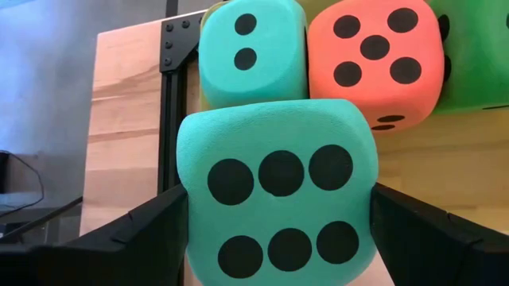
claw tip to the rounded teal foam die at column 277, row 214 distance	0.7 inches
